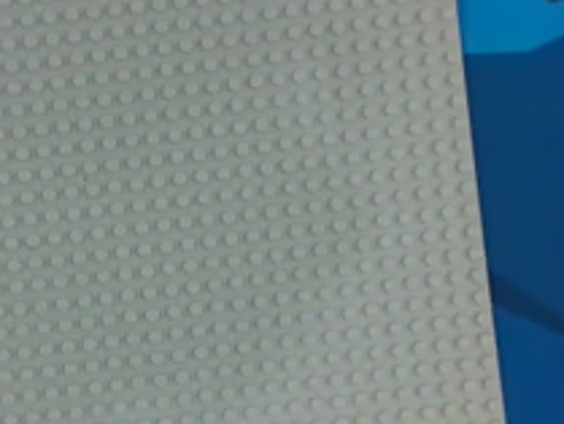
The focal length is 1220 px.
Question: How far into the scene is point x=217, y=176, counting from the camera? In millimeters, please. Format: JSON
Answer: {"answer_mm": 444}

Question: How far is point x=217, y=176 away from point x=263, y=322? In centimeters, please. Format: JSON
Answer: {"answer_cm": 5.6}

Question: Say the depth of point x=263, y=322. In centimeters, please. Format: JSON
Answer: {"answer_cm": 44.5}

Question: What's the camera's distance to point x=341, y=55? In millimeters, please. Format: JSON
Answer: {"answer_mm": 452}

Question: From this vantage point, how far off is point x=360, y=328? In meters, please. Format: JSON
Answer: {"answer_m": 0.451}

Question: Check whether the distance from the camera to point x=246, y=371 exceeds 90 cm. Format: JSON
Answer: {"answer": false}

